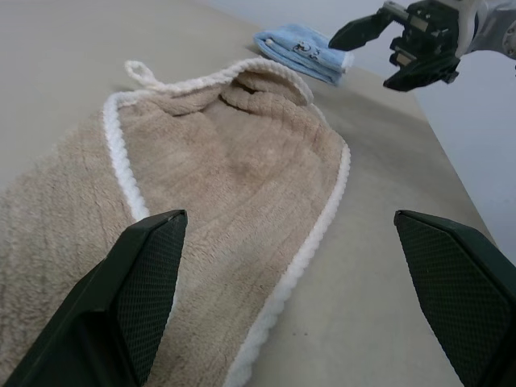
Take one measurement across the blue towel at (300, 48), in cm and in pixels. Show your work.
Real size ≈ 13.8 cm
Endpoints: (265, 30), (345, 71)
Apparent size = √((345 − 265)² + (71 − 30)²) = 90 px
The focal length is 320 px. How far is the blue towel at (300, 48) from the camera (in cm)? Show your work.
Distance from the camera = focal length × real size ÷ apparent size = 320 × 13.8 ÷ 90 = 49.1 cm
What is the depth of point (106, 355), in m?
0.06
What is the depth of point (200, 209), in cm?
18.7
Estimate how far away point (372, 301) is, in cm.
18.8
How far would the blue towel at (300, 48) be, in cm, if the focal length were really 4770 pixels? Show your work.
Distance from the camera = focal length × real size ÷ apparent size = 4770 × 13.8 ÷ 90 = 731.4 cm
